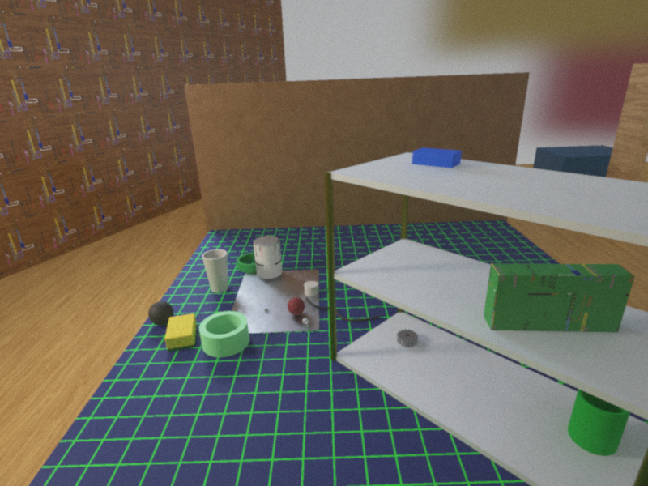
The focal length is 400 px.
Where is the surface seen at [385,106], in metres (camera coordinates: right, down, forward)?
(0.211, -0.471, 1.382)

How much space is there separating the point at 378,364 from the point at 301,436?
215 mm

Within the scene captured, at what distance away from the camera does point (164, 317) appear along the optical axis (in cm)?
93.3

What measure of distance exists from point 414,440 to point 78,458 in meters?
0.528

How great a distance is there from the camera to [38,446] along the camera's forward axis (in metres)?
1.446

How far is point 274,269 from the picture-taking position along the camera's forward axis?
114.3 centimetres

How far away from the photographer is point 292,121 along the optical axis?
1398mm

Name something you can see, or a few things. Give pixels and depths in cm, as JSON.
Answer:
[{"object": "block", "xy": [436, 157], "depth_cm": 67.9}, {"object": "mug", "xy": [597, 424], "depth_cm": 57.3}, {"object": "ball", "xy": [296, 305], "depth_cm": 95.4}]

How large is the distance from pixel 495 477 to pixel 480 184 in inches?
16.54

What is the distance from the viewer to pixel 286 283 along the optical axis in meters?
1.131

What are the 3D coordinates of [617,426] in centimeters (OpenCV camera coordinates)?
(41.4, 25.9, 56.5)

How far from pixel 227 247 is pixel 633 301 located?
2.207 meters

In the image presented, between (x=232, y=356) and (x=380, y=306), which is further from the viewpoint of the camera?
(x=380, y=306)

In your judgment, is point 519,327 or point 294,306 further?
point 294,306

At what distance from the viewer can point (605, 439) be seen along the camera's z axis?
1.888ft

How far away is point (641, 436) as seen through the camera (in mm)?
616

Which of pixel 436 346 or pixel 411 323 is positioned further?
pixel 411 323

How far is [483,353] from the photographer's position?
808 millimetres
